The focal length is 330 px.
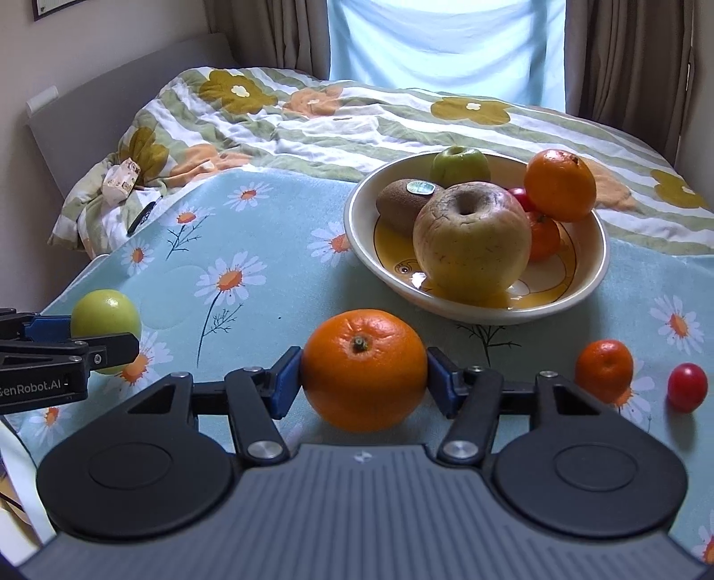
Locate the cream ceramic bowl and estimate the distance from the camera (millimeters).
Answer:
(597, 263), 182 millimeters

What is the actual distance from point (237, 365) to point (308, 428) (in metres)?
0.064

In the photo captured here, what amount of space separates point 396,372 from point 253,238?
0.212m

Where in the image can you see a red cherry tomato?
(687, 386)

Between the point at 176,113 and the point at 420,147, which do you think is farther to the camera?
the point at 176,113

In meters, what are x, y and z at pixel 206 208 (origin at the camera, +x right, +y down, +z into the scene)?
(-0.171, -0.073, 0.336)

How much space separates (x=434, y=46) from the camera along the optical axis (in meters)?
1.214

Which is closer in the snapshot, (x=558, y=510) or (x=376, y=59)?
(x=558, y=510)

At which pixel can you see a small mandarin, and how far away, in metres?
(603,370), 0.135 metres

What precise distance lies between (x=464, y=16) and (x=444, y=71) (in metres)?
0.295

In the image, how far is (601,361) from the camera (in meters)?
0.138

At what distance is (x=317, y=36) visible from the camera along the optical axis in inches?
50.60

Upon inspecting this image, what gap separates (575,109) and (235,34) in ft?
5.376

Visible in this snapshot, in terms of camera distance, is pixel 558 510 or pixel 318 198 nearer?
pixel 558 510

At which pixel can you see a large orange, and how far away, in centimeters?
(363, 369), 11.3 centimeters

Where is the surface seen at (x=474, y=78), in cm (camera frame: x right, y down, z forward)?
(50.7, -87.9, 124.5)

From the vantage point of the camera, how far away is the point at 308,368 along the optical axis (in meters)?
0.120

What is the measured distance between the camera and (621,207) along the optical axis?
550mm

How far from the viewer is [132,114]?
37.41 inches

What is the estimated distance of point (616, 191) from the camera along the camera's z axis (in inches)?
23.03

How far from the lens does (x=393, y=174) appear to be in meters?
0.284
